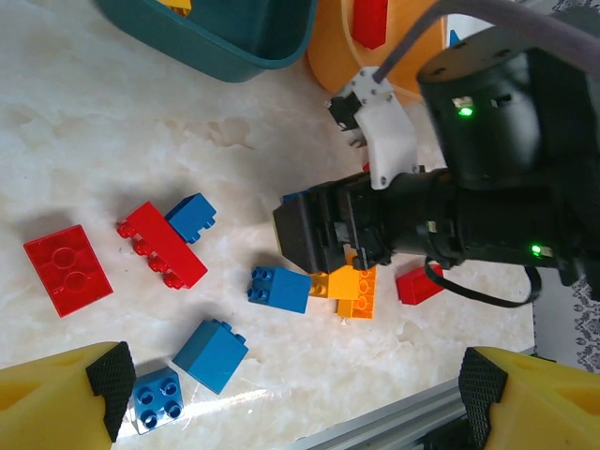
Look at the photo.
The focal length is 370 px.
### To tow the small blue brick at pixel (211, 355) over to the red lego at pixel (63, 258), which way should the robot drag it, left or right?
left

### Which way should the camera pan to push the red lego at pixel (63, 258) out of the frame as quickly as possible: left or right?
right

